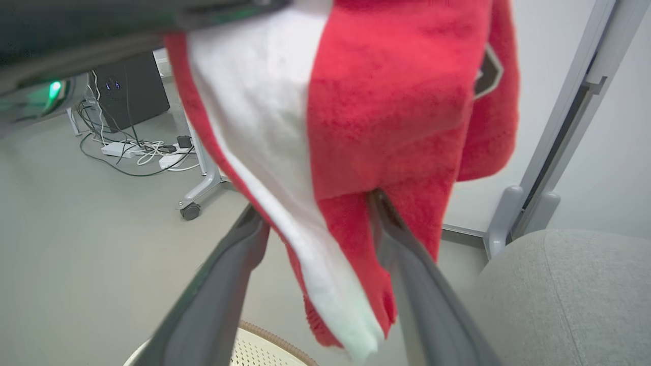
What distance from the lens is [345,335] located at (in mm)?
98

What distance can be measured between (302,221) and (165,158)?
137.2 centimetres

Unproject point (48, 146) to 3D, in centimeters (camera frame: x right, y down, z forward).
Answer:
(-169.0, -20.8, 143.0)

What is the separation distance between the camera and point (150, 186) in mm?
1045

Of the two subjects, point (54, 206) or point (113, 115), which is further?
point (113, 115)

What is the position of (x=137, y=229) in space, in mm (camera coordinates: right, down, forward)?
(-633, 167, 826)

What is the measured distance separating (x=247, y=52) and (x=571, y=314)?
35.8 cm

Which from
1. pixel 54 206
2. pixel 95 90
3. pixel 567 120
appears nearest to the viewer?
pixel 567 120

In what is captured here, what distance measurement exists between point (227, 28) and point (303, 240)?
74mm

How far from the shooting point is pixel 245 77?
79mm

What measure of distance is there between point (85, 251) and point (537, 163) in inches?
50.38

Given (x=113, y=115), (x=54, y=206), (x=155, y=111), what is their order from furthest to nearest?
(x=155, y=111), (x=113, y=115), (x=54, y=206)

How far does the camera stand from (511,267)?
1.092ft

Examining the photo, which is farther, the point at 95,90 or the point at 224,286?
the point at 95,90

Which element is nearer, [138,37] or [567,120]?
[138,37]

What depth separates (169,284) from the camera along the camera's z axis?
64.8 centimetres

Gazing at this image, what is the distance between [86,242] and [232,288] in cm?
104.8

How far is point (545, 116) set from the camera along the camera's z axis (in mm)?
492

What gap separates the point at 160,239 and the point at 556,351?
937 millimetres

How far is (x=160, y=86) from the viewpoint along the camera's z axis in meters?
1.850

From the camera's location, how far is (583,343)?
8.05 inches

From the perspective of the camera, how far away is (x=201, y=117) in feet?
0.276

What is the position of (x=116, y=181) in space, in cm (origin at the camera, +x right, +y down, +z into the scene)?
(-92.3, 0.5, 107.5)
